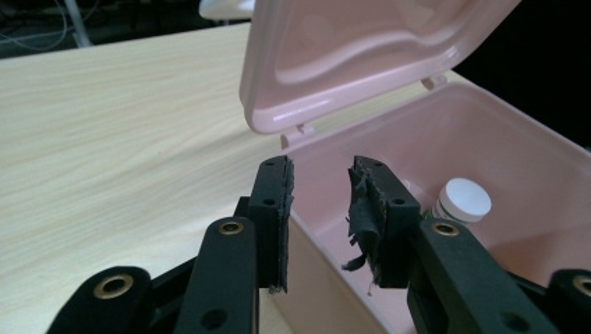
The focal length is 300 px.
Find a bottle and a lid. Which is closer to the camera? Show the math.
Bottle: pixel (462, 205), depth ≈ 25.9 cm
Lid: pixel (338, 52), depth ≈ 18.2 cm
Depths: 18.2 < 25.9
Closer to the camera: lid
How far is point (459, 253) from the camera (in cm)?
6.1
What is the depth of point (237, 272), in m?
0.06
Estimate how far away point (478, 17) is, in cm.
22.7
